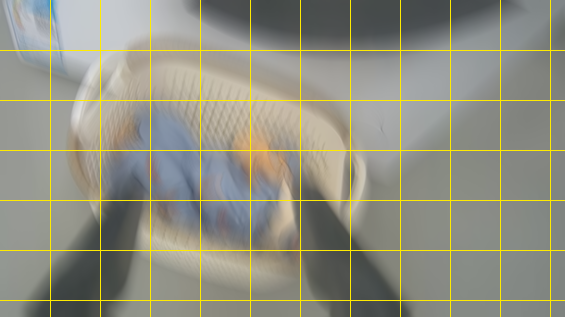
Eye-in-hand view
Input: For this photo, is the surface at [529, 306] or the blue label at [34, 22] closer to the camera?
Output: blue label at [34, 22]
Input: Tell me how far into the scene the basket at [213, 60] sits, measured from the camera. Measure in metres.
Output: 0.431
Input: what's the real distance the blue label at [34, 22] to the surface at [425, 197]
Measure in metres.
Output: 0.599
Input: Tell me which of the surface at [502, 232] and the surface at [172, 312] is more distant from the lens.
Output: surface at [502, 232]
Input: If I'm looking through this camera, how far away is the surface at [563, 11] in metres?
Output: 0.356
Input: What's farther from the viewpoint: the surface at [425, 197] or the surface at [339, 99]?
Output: surface at [425, 197]
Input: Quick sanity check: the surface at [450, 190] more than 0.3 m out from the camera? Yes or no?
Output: Yes.
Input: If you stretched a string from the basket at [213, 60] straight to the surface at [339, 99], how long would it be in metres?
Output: 0.162
